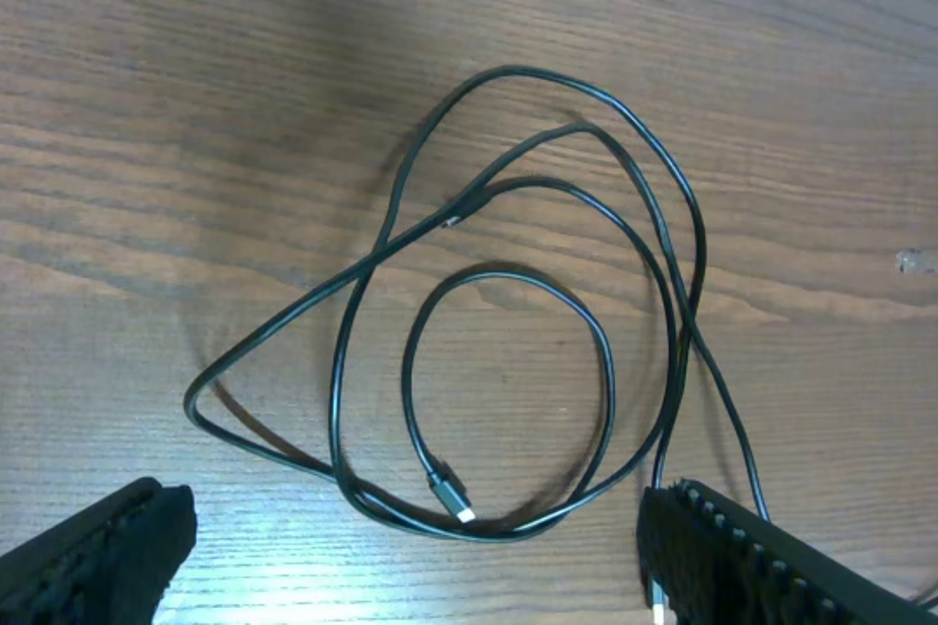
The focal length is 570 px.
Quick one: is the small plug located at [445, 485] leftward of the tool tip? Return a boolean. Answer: false
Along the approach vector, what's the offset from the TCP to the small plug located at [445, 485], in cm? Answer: 14.1 centimeters
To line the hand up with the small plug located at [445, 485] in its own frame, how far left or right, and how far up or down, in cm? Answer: 1.3 centimeters to the right / 12.5 centimeters down
